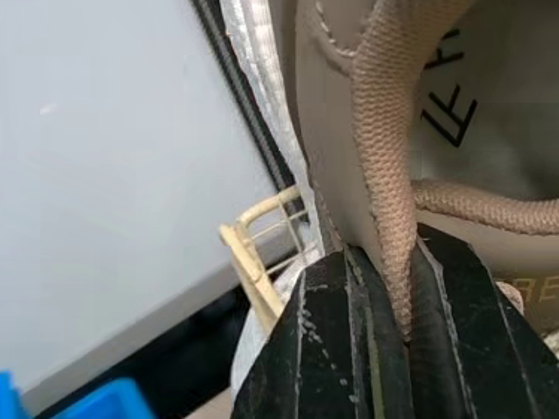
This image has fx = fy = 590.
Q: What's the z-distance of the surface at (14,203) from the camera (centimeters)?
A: Depth: 57.6 centimeters.
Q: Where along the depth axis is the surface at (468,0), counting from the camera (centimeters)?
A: That's 6.9 centimeters.
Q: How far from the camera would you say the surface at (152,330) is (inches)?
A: Maybe 25.9 inches.
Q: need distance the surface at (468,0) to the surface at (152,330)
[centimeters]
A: Best guess: 63.1 centimeters.
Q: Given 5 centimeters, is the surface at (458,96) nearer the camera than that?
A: no
